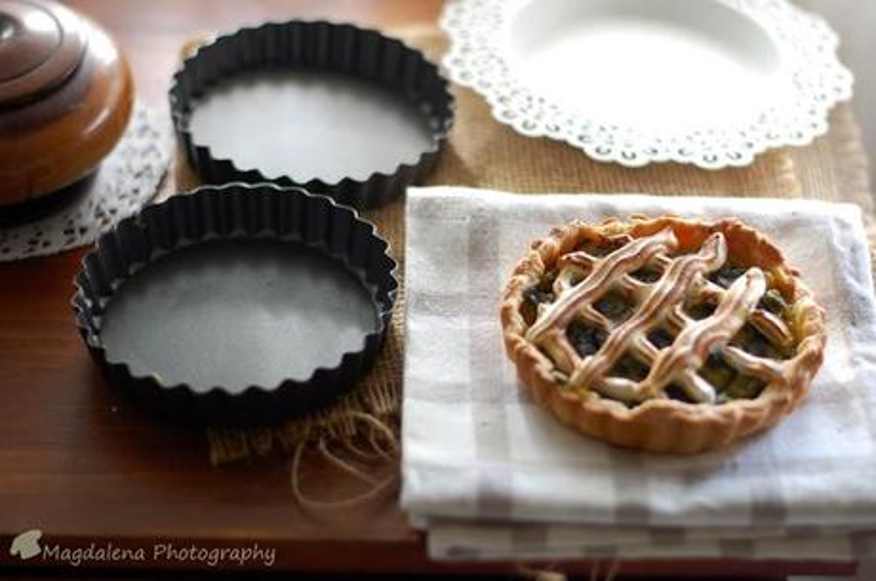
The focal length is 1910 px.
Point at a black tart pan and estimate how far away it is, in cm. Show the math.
Pixel: (237, 305)
Opposite edges: (77, 317), (397, 286)
Apparent span = sqrt((397 - 77)^2 + (317 - 286)^2) = 321 px
Physical span: about 12.5 cm
Distance from the camera = focal length * physical span / apparent span = 1910 * 12.5 / 321 = 74.4 cm
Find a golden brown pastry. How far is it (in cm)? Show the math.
Pixel: (661, 332)
Opposite edges: (501, 313), (821, 347)
Apparent span = sqrt((821 - 501)^2 + (347 - 313)^2) = 322 px
Physical span: about 11.7 cm
Distance from the camera = focal length * physical span / apparent span = 1910 * 11.7 / 322 = 69.4 cm
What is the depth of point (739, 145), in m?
0.816
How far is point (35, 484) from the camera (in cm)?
69.3
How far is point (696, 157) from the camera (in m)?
0.813
